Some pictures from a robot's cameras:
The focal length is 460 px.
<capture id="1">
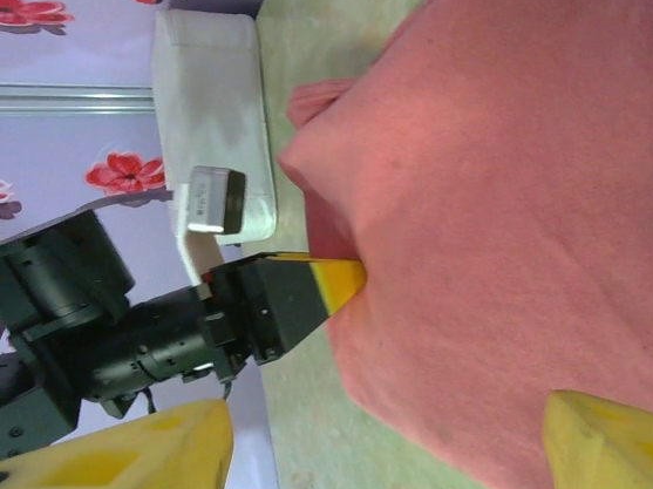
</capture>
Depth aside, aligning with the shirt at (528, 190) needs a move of 51 millimeters to the right and 19 millimeters up.
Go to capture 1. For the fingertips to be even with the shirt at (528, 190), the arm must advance 85 millimeters.
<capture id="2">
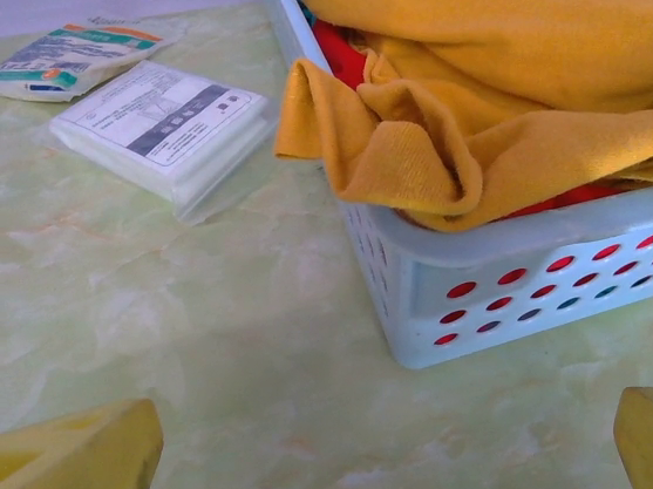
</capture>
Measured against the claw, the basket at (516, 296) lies right.
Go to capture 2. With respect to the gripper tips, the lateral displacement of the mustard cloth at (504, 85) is 40 millimeters to the right.
